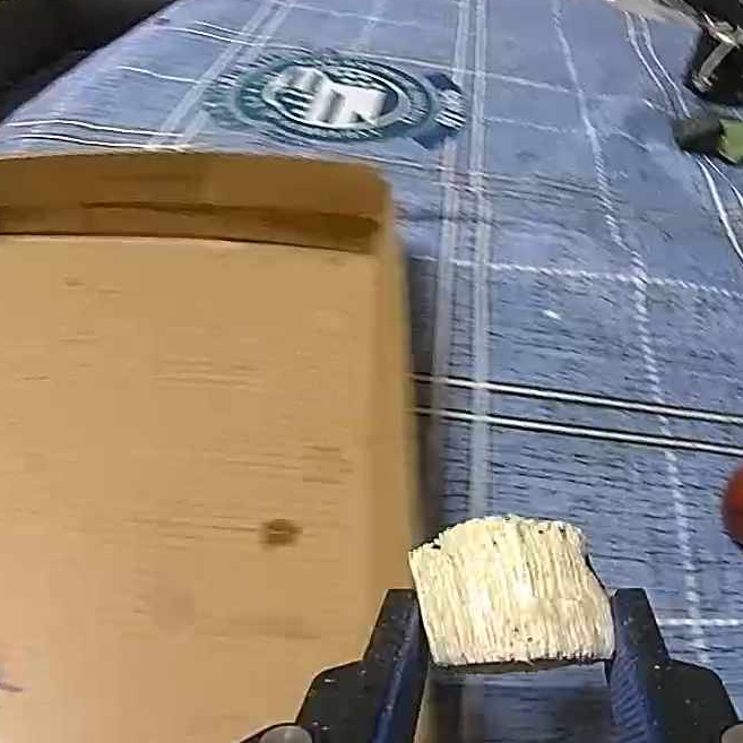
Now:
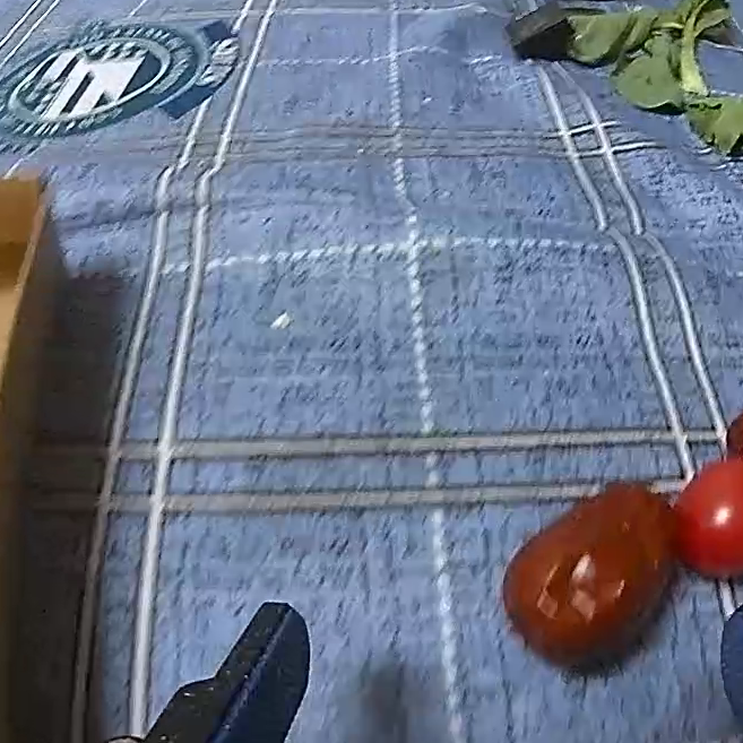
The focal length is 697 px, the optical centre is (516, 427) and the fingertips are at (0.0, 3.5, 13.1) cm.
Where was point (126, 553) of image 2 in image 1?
[458, 447]
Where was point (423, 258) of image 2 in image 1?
[646, 289]
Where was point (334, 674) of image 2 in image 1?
[614, 540]
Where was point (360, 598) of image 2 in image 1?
[626, 496]
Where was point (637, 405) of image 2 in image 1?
out of view
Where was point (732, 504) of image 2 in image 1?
out of view
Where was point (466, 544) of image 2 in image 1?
[689, 474]
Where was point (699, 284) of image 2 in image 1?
out of view
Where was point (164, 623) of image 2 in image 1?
[499, 494]
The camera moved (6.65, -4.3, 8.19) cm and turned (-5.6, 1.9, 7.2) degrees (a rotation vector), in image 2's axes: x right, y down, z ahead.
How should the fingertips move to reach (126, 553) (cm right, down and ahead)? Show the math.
In image 1: (458, 447)
Lens distortion: too large to triangulate
Depth ≈ 14.6 cm
Right of the camera ≈ -9.4 cm
Down from the camera ≈ 3.0 cm
From the fingertips = (right, down, depth) - fingertips = (-9.4, 3.0, 14.6) - (0.0, 3.5, 13.1) = (-9.4, -0.5, 1.5) cm
Between the fingers? no
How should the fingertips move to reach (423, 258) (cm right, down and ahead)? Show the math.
In image 1: (646, 289)
Lens distortion: small
Without the rotation = (646, 289) rotated by (5.6, -1.9, -7.2) degrees = (602, 203)
Shift in x = 602 - 423 = 179 px
Pixels from centre = 602 - 516 = 86 px
Depth = (focal length × move right - pixels from centre × move ahead) / shift = (697 × 6.65 - 86 × 8.19) / 179 = (4635.05 - 704.34) / 179 = 3930.71 / 179 = 22.0 cm
Right of the camera ≈ -3.0 cm
Down from the camera ≈ -5.5 cm
From the fingertips = (right, down, depth) - fingertips = (-3.0, -5.5, 22.0) - (0.0, 3.5, 13.1) = (-3.0, -9.0, 8.9) cm
Between the fingers? no
